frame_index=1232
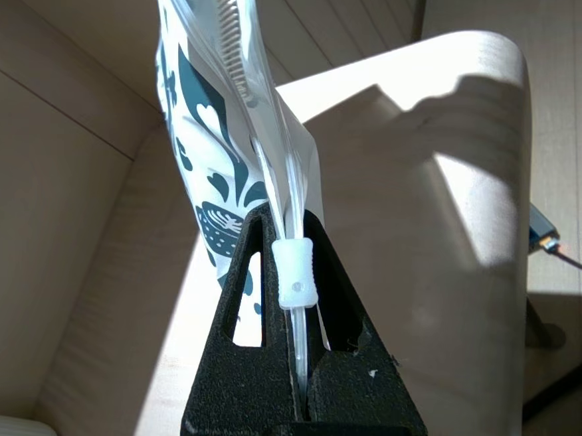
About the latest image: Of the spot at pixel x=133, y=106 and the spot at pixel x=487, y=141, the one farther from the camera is the spot at pixel x=133, y=106.
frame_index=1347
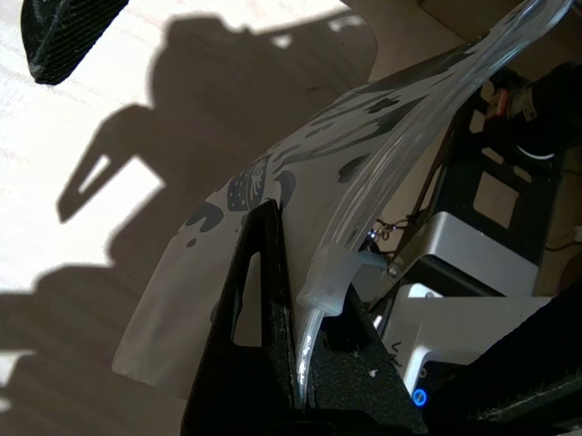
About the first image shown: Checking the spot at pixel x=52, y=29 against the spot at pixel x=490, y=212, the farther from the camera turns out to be the spot at pixel x=52, y=29.
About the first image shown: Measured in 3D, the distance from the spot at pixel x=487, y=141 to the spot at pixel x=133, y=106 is 0.329 meters.
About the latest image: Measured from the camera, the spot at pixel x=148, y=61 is 0.225 meters away.
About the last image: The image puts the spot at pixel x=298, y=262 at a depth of 0.096 meters.
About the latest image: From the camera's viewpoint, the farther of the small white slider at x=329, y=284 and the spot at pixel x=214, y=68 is the spot at pixel x=214, y=68.
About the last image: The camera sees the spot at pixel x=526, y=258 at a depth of 0.512 meters.
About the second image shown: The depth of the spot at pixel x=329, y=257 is 0.088 meters.
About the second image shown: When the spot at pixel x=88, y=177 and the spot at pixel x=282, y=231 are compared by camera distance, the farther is the spot at pixel x=88, y=177.
